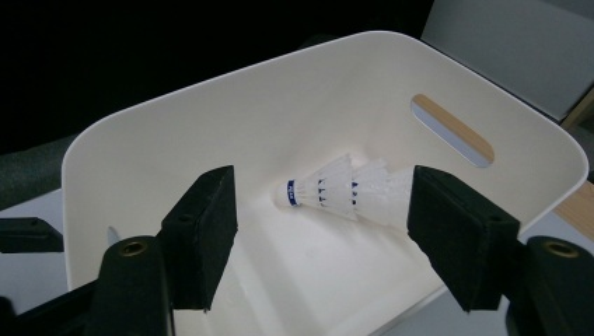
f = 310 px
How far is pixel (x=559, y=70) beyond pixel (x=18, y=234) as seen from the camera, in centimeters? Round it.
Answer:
94 cm.
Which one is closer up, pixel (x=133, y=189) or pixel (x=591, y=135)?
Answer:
Pixel (x=133, y=189).
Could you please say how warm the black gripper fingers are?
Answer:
Can't tell from the photo.
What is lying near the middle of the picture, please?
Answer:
Nested white shuttlecocks
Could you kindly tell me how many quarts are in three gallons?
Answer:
12 quarts
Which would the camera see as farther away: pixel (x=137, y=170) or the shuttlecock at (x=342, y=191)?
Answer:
The shuttlecock at (x=342, y=191).
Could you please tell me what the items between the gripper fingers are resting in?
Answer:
They are resting in a white bin with a handle slot.
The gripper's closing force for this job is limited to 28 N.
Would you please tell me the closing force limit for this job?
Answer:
28 N
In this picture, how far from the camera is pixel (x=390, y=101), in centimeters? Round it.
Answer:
28 cm.
